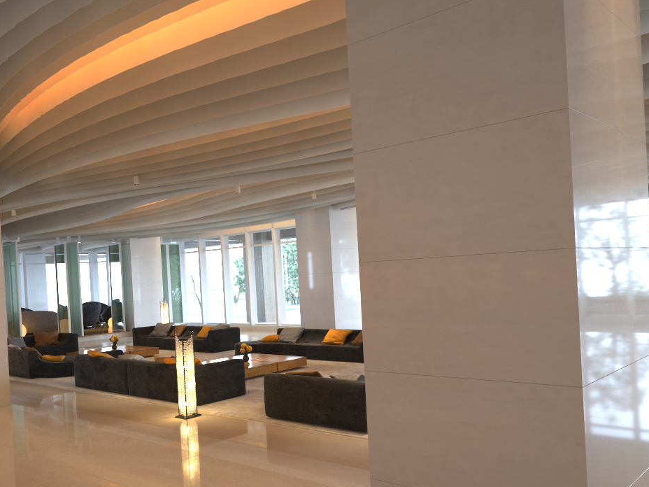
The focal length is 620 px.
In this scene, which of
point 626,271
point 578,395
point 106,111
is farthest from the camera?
point 106,111

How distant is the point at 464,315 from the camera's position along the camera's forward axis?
3112 mm

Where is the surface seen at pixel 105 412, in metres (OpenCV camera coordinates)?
(-3.16, 2.45, 8.95)

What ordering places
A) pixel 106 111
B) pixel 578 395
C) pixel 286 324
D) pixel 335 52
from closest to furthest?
pixel 578 395 < pixel 335 52 < pixel 106 111 < pixel 286 324

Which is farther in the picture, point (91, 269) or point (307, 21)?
point (91, 269)

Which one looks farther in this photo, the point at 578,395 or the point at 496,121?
the point at 496,121

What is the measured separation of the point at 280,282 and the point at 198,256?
4.33 metres

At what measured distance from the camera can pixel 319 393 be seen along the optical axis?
725cm

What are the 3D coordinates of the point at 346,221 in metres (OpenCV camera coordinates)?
(0.59, -0.58, 16.56)

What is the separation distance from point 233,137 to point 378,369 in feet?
20.6

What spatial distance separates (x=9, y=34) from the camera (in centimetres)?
505

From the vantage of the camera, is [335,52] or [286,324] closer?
[335,52]

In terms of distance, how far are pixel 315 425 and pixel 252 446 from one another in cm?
101

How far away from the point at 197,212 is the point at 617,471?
45.9 feet

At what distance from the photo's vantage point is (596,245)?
2.94m

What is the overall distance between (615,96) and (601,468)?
6.25 feet

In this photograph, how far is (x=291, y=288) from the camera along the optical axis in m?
20.7

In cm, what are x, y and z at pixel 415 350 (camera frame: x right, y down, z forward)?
(49, 58, 331)

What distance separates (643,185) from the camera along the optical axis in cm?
361

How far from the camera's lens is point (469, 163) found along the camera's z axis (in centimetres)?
310

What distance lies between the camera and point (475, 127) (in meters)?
3.09

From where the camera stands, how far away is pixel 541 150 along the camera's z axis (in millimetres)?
2853

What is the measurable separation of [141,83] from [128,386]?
18.3 ft
